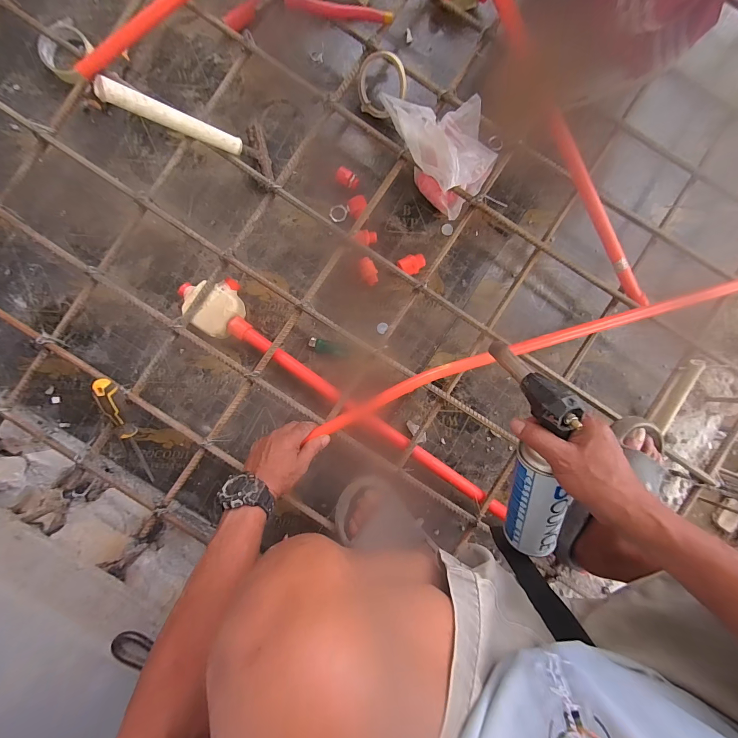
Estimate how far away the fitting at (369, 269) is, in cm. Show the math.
Opposite edges: (363, 257), (373, 285)
True size ≈ 5.8 cm
Size in pixels = √((373 - 363)² + (285 - 257)²) = 30 px
Focal length ≈ 330 px
Depth = focal length × true size / size in pixels = 330 × 5.8 / 30 = 63.8 cm
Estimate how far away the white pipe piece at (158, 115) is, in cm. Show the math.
Opposite edges: (93, 84), (242, 150)
True size ≈ 23.9 cm
Size in pixels = √((242 - 93)² + (150 - 84)²) = 163 px
Depth = focal length × true size / size in pixels = 330 × 23.9 / 163 = 48.4 cm
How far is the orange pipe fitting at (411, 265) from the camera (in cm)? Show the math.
Opposite edges: (396, 263), (426, 263)
True size ≈ 5.7 cm
Size in pixels = 426 - 396 = 30 px
Depth = focal length × true size / size in pixels = 330 × 5.7 / 30 = 62.7 cm
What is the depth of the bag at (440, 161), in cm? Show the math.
Opposite edges: (402, 99), (453, 220)
True size ≈ 22.8 cm
Size in pixels = √((453 - 402)² + (220 - 99)²) = 131 px
Depth = focal length × true size / size in pixels = 330 × 22.8 / 131 = 57.4 cm
